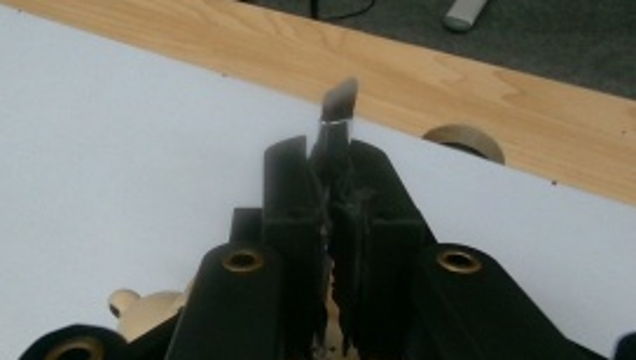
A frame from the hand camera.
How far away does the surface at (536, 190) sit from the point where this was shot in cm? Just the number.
27.0
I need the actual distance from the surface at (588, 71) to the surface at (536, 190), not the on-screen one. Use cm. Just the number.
110.6
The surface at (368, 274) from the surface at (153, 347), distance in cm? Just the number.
3.3
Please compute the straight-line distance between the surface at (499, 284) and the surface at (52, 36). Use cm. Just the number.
38.4
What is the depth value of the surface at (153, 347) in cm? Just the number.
6.4
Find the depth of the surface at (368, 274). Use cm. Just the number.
7.9
